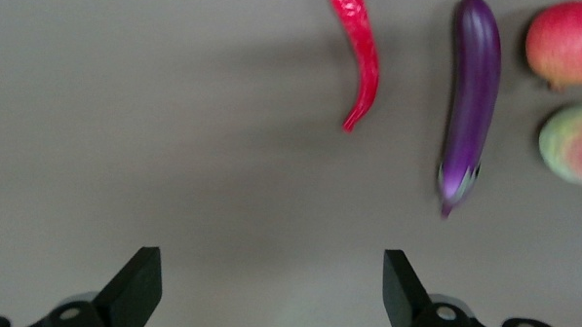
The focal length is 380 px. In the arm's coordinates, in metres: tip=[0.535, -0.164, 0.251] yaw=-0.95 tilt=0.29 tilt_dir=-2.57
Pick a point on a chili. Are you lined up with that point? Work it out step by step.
Chili: pixel (358, 51)
Where the gripper would land: (291, 83)
Error right in the image ≈ 0.068 m
Error up in the image ≈ 0.037 m
Image right, in the arm's axes = (cos(yaw), sin(yaw)) = (cos(-0.95), sin(-0.95)) = (0.582, -0.813)
Image up, in the arm's axes = (-sin(yaw), cos(yaw)) = (0.813, 0.582)
Move = error right × image right + error up × image up = 0.068 × (0.582, -0.813) + 0.037 × (0.813, 0.582) = (0.070, -0.034) m
Target = tip + move = (0.535, -0.164) + (0.070, -0.034) = (0.605, -0.198) m
Distance to move = √(0.070² + (-0.034)²) = 0.078 m
Lined up (within 0.02 m)? 0.078 ≥ 0.02, so no
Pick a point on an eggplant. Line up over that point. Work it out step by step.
Eggplant: pixel (470, 96)
Where the gripper would land: (291, 83)
Error right in the image ≈ 0.180 m
Error up in the image ≈ -0.007 m
Image right, in the arm's axes = (cos(yaw), sin(yaw)) = (cos(-0.95), sin(-0.95)) = (0.582, -0.813)
Image up, in the arm's axes = (-sin(yaw), cos(yaw)) = (0.813, 0.582)
Move = error right × image right + error up × image up = 0.180 × (0.582, -0.813) + (-0.007) × (0.813, 0.582) = (0.099, -0.150) m
Target = tip + move = (0.535, -0.164) + (0.099, -0.150) = (0.634, -0.314) m
Distance to move = √(0.099² + (-0.150)²) = 0.180 m
Lined up to begin with (within 0.02 m)? 0.180 ≥ 0.02, so no
